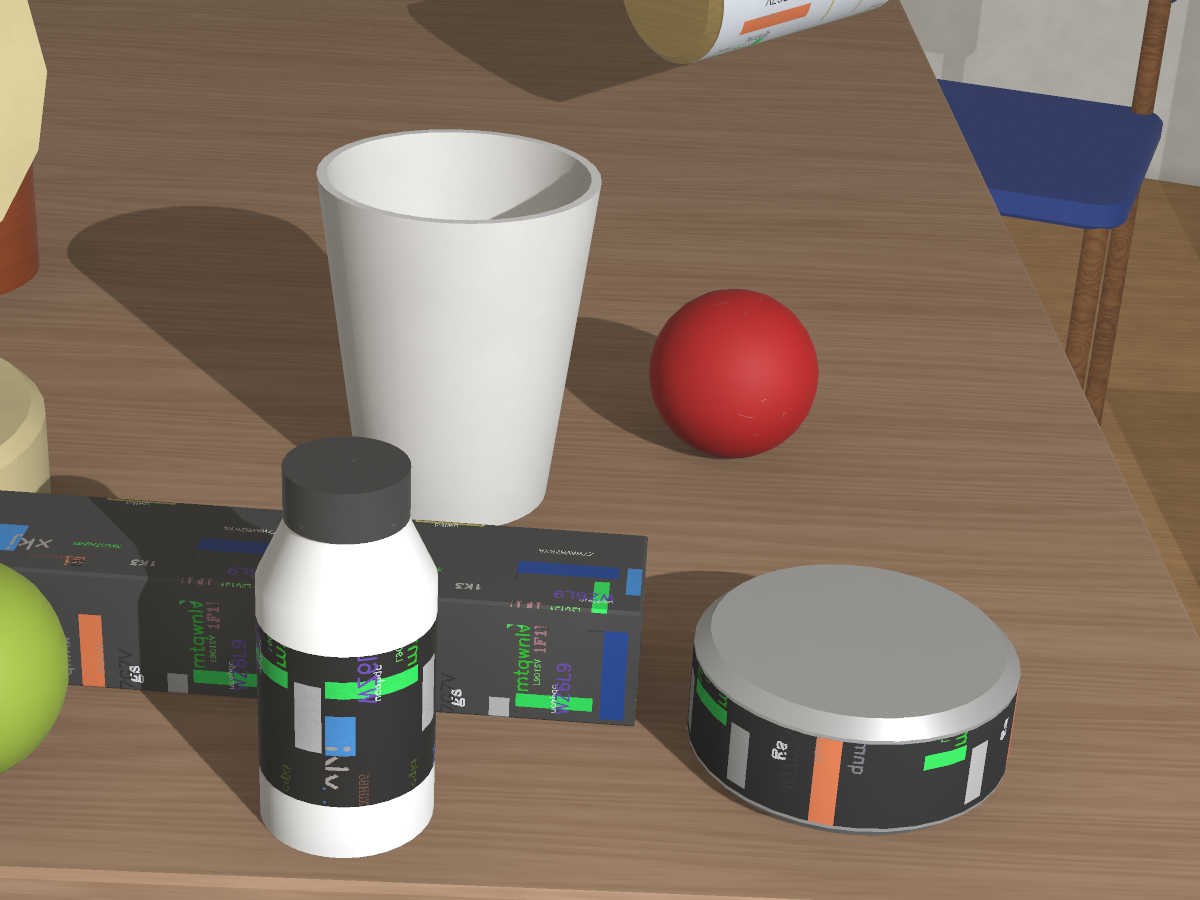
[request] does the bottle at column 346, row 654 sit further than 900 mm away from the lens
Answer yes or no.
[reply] No.
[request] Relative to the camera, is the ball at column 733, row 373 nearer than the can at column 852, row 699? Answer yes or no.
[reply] No.
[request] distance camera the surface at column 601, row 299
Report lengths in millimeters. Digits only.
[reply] 858
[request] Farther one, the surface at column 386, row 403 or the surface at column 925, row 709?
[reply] surface at column 386, row 403
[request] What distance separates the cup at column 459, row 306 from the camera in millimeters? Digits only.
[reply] 637
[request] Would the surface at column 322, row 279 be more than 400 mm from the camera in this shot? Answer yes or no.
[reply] Yes.
